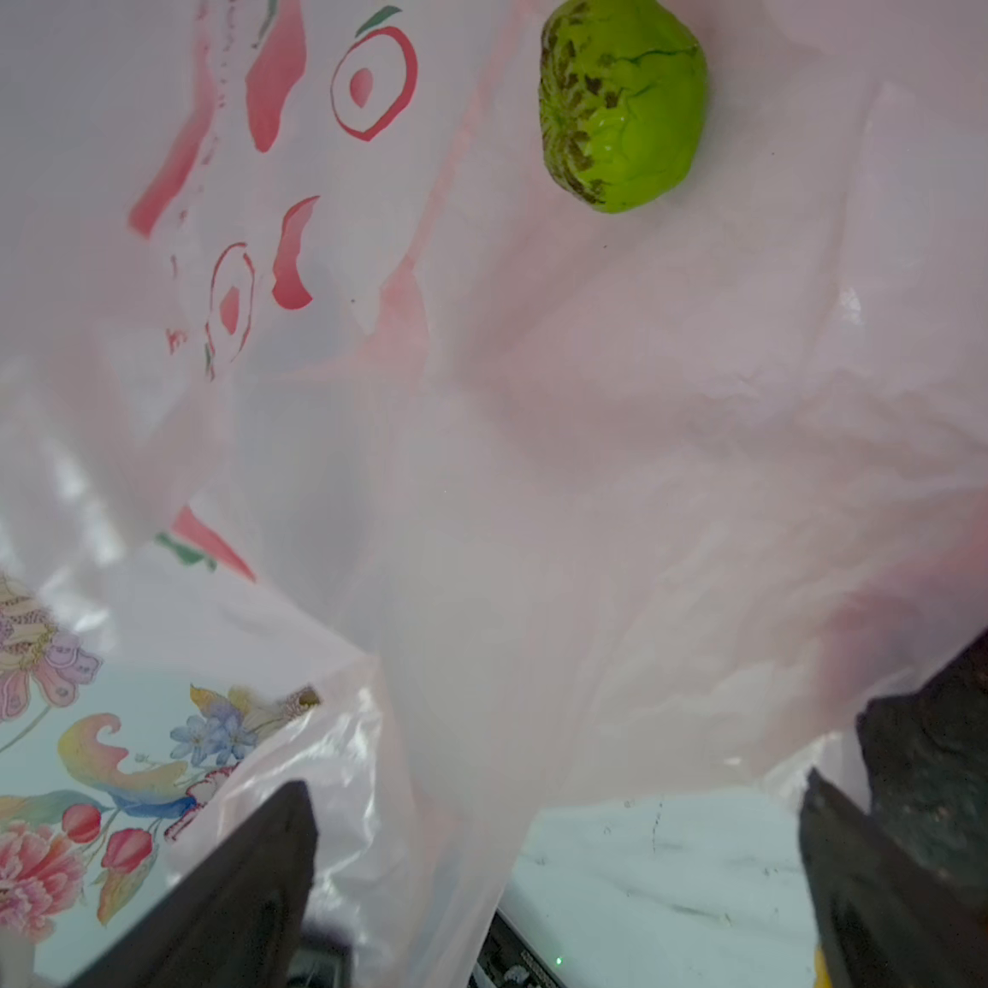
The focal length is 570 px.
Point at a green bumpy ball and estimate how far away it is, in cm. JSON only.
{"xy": [621, 58], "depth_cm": 21.4}
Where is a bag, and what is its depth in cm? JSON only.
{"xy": [661, 468], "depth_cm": 29.3}
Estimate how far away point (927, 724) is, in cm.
15.0
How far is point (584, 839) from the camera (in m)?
0.402
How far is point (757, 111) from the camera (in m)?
0.227
